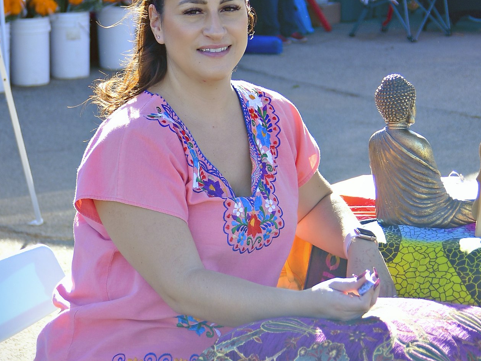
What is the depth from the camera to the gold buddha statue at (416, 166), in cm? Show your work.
Opposite edges: (398, 73), (418, 226)
Real span across the line of sight ~ 39.3 cm
Apparent span = sqrt((418 - 398)**2 + (226 - 73)**2) = 154 px
Focal length ~ 890 px
Distance from the camera = focal length * real span / apparent span = 890 * 39.3 / 154 = 227.1 cm
